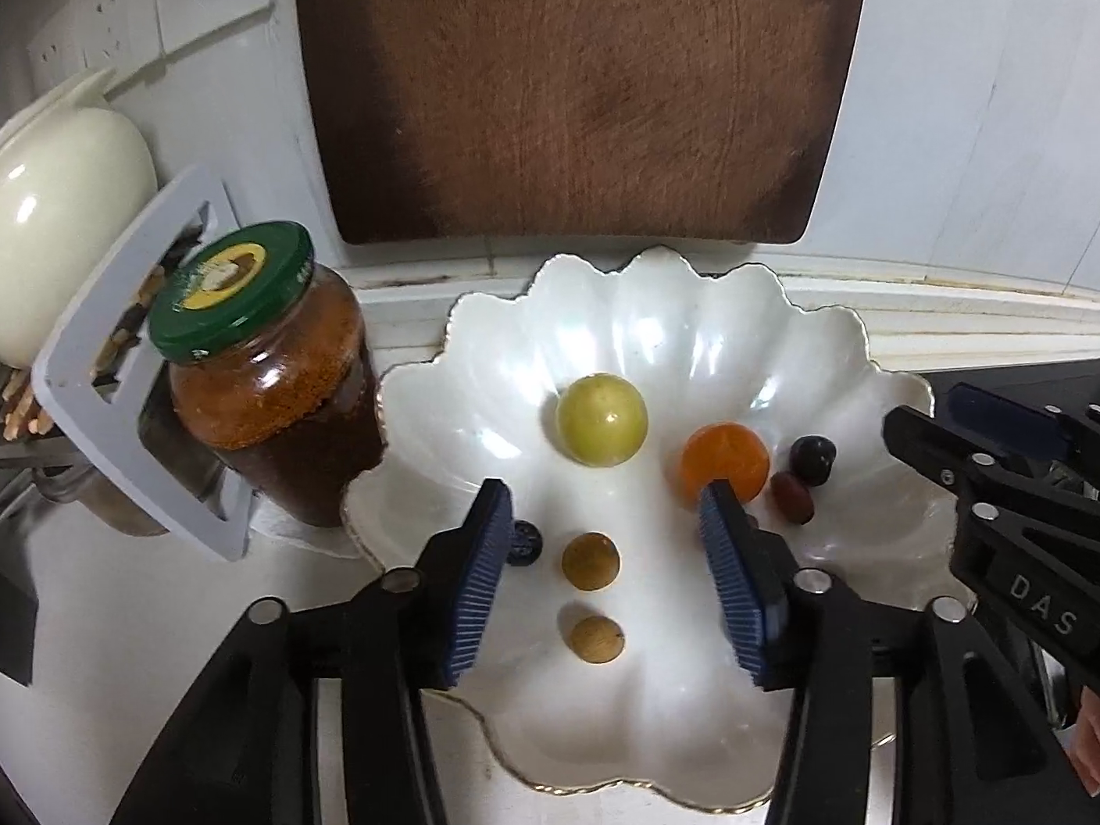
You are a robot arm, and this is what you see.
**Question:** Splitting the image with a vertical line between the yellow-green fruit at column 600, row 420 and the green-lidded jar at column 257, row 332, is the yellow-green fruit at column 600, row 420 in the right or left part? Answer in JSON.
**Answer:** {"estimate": "right"}

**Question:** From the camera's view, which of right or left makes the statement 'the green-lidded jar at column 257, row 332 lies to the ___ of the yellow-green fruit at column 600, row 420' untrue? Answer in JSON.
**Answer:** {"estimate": "right"}

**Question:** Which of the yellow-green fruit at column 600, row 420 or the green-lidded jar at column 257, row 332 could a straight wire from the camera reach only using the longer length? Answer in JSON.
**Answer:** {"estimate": "the yellow-green fruit"}

